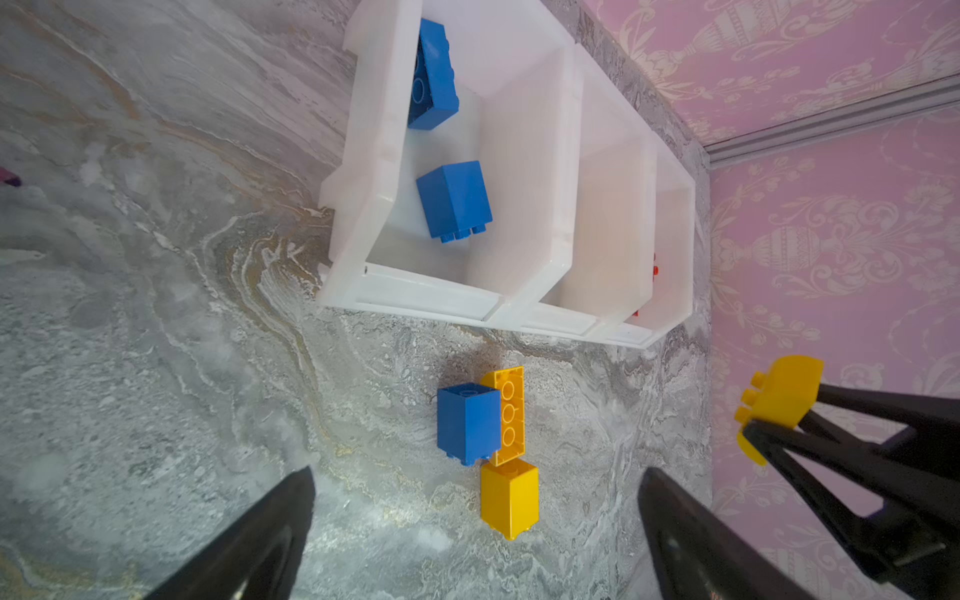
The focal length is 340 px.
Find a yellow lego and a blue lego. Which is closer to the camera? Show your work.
Yellow lego: at (511, 482), depth ≈ 24.0 cm
Blue lego: at (468, 403), depth ≈ 21.6 cm
Depths: 21.6 < 24.0
Closer to the camera: blue lego
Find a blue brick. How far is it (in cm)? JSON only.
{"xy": [435, 103], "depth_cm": 20.1}
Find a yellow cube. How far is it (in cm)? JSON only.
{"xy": [504, 380], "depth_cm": 25.7}
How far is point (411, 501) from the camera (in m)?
0.223
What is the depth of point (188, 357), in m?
0.151
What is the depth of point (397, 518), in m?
0.216
